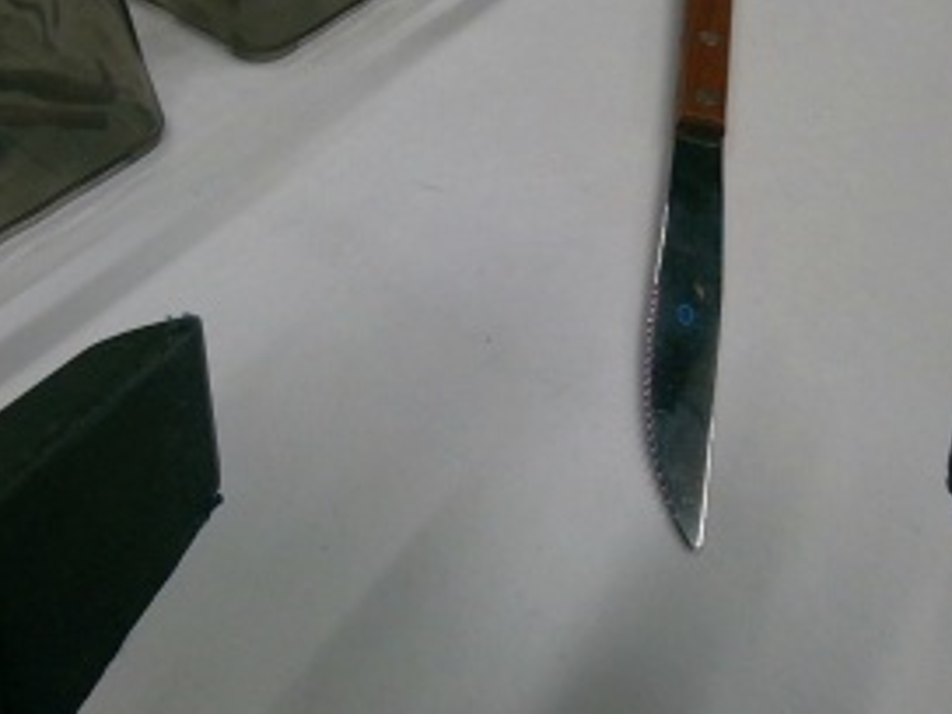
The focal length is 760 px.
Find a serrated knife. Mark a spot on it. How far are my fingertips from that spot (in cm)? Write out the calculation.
Where the fingertips would meet: pixel (579, 344), depth: about 11.4 cm
Serrated knife: pixel (691, 250), depth: about 17.5 cm
Forward = object depth - fingertip depth = 17.5 - 11.4 = 6.1 cm
Right of the fingertips: about 3.1 cm
Down from the fingertips: about -1.8 cm
Distance = sqrt(forward^2 + right^2 + down^2) = sqrt(6.1^2 + 3.1^2 + (-1.8)^2) = 7.1 cm
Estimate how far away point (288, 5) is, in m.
0.204
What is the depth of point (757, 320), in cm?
17.0
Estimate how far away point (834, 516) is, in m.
0.143
